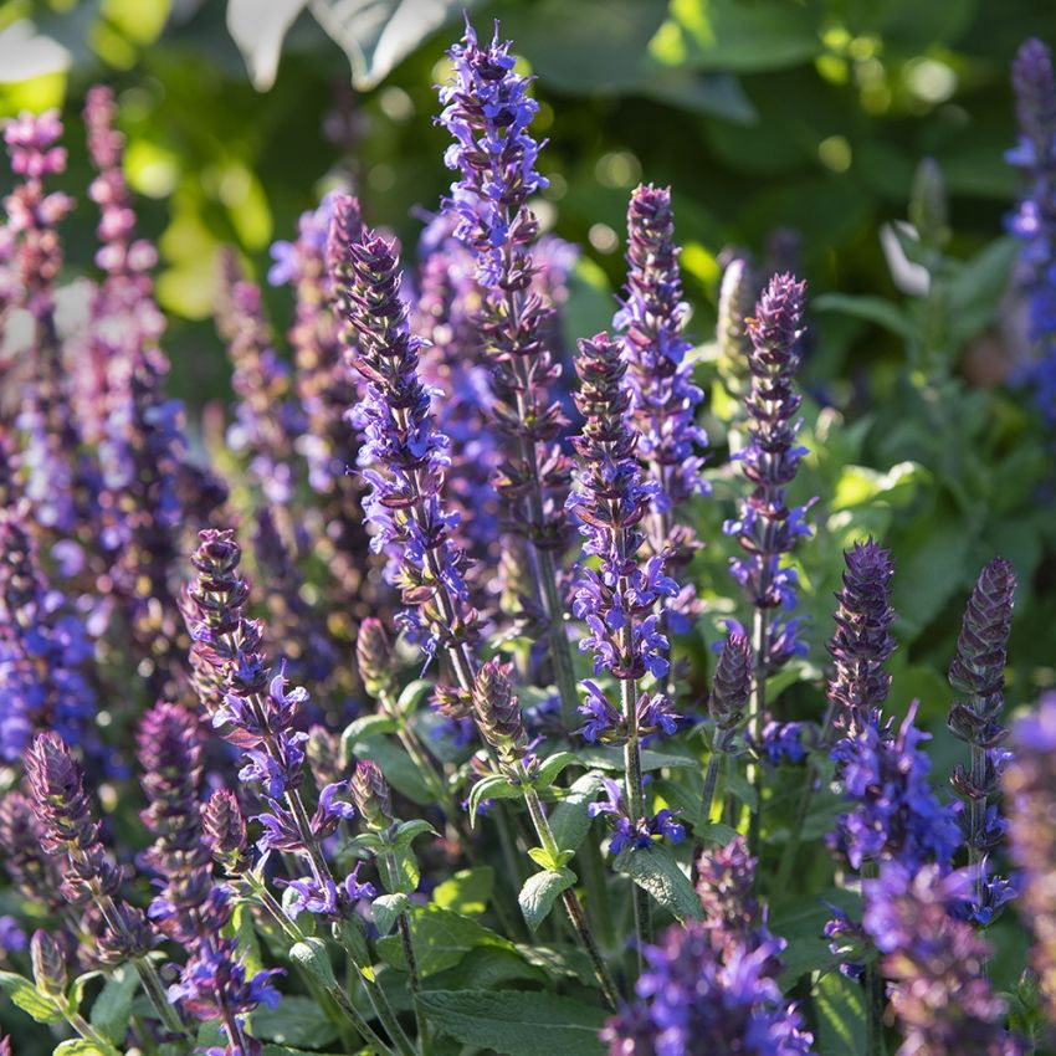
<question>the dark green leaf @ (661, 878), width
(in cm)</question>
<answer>1.0 cm.</answer>
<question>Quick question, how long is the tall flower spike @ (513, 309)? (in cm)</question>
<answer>18.3 cm.</answer>
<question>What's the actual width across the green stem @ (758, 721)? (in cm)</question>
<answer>0.3 cm.</answer>
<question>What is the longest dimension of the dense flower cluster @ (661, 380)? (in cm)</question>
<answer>12.1 cm.</answer>
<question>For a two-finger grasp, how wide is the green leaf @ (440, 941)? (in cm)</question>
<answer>1.8 cm.</answer>
